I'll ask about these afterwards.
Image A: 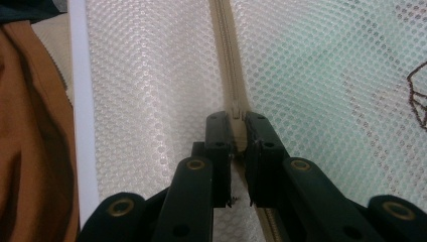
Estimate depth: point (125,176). Point (125,176) sits about 11.4 cm away.
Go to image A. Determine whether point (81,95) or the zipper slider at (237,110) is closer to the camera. The zipper slider at (237,110) is closer to the camera.
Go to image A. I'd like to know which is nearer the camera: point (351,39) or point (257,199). Point (257,199) sits closer.
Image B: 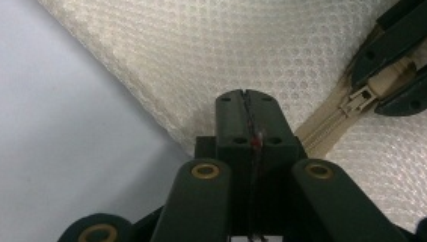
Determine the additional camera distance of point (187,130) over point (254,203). 3.3 cm.
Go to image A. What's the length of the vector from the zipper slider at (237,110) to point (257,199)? That's roughly 4.1 cm.
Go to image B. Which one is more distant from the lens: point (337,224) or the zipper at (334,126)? I think the zipper at (334,126).
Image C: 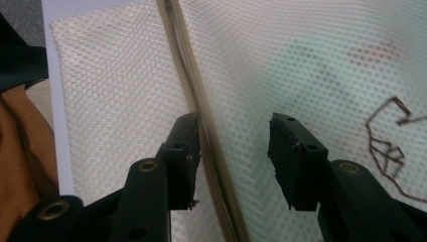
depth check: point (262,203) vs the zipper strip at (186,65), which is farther The zipper strip at (186,65) is deeper.
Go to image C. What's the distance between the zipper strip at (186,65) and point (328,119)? It's about 9.8 cm.
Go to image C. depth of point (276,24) The depth is 15.9 cm.
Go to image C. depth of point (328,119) That's 13.2 cm.
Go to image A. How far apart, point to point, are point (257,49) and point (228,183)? approx 8.8 cm
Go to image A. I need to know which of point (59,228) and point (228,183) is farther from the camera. The more distant is point (59,228).
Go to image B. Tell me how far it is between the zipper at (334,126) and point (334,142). 0.6 cm or so.
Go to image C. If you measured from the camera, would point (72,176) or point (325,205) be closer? Point (325,205), by the look of it.
